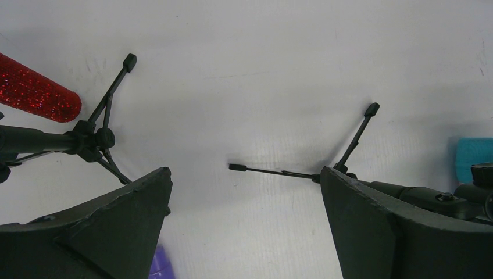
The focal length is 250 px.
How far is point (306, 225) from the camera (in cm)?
33.0
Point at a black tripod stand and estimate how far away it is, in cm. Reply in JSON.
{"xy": [22, 140], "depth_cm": 16.9}
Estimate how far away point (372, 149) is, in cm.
34.4
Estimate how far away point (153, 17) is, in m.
0.32
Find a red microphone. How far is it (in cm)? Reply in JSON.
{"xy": [31, 93], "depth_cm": 22.6}
